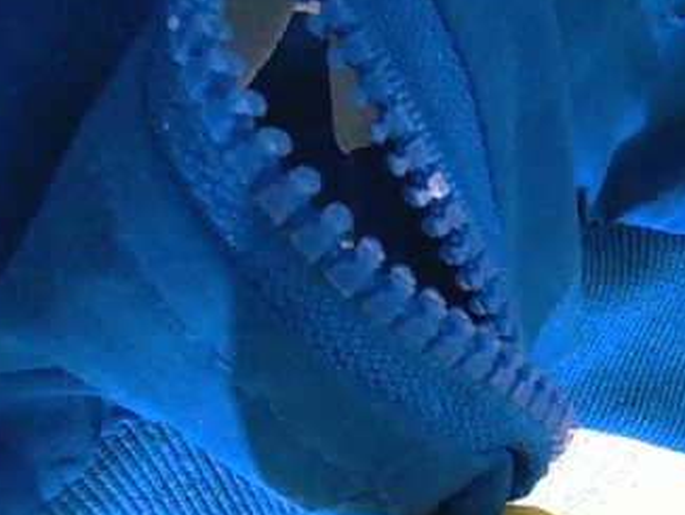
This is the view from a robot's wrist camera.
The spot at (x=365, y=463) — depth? The camera is 8.3 cm from the spot at (x=365, y=463).
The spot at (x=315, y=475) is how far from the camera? Estimated at 8.7 cm.
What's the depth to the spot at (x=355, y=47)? Looks like 7.9 cm.
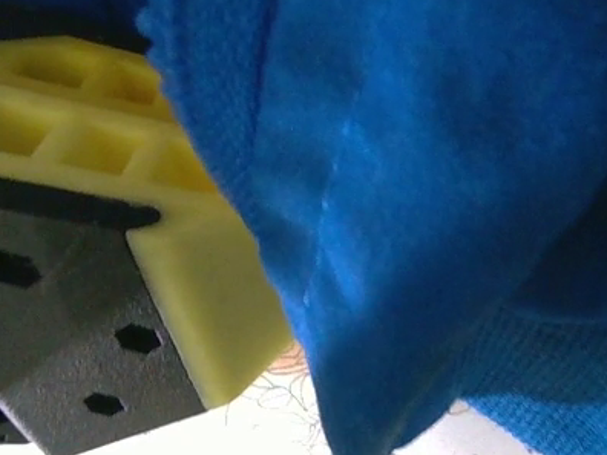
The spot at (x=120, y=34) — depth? The camera is 10.9 cm from the spot at (x=120, y=34).
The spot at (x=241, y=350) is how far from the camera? Estimated at 8.6 cm.
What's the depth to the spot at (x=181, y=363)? Looks like 8.5 cm.
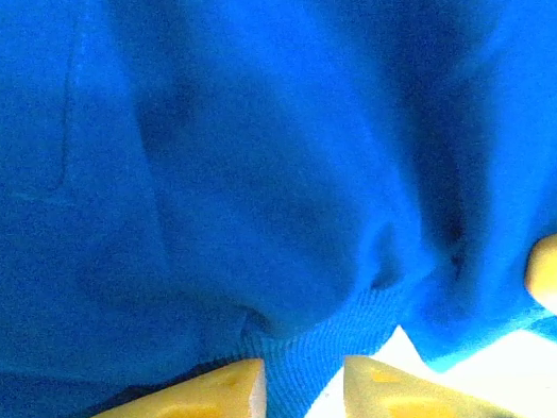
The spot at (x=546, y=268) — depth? The camera is 9.4 cm from the spot at (x=546, y=268).
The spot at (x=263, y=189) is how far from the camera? Estimated at 7.8 cm.
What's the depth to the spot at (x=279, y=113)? Looks like 7.3 cm.
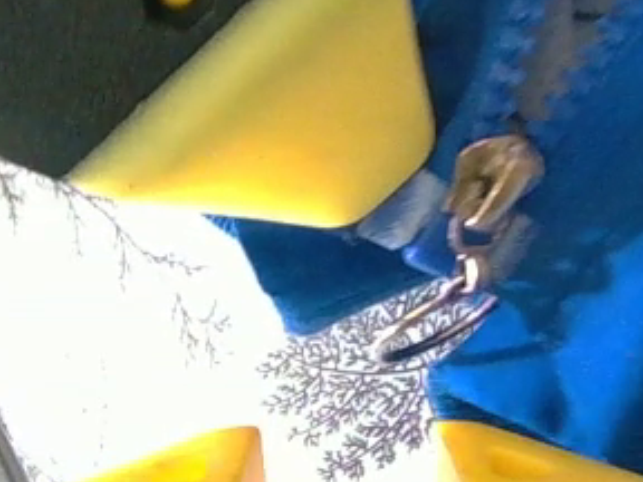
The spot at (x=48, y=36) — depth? The camera is 6.7 cm from the spot at (x=48, y=36).
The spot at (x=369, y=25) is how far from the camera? Estimated at 7.5 cm.
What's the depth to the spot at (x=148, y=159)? Looks like 7.3 cm.
